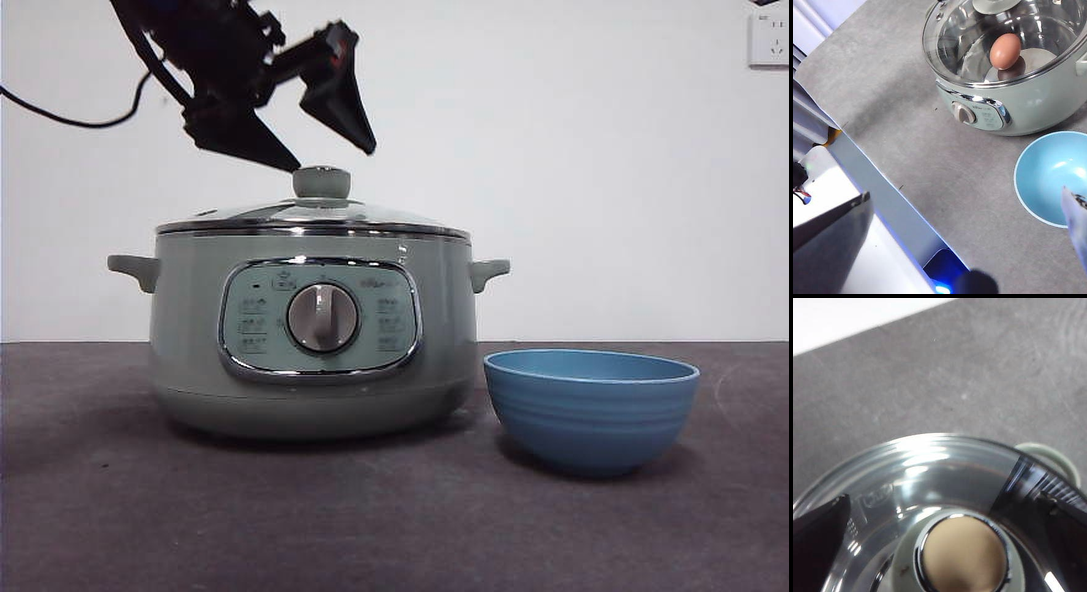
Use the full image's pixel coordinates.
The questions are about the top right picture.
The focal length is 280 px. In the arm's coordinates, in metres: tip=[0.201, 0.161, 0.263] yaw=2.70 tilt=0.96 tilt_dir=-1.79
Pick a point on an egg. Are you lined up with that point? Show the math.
Egg: at (1005, 51)
Where the gripper would land, going straight down: (1027, 272)
Offset right in the picture: about 0.006 m, ignoring height (the point only appears left of the landing spot because of the viewpoint)
Offset up in the picture: about 0.283 m
Picture right, in the arm's axes = (cos(yaw), sin(yaw)) = (cos(2.70), sin(2.70)) = (-0.904, 0.427)
Picture up, in the arm's axes = (-sin(yaw), cos(yaw)) = (-0.427, -0.904)
Move = offset right * picture right + offset up * picture up = 0.006 * (-0.904, 0.427) + 0.283 * (-0.427, -0.904) = (-0.126, -0.253) m
Target = tip + move = (0.201, 0.161) + (-0.126, -0.253) = (0.075, -0.092) m
Distance to move = sqrt((-0.126)^2 + (-0.253)^2) = 0.283 m
Lined up (within 0.02 m)? 0.283 >= 0.02, so no
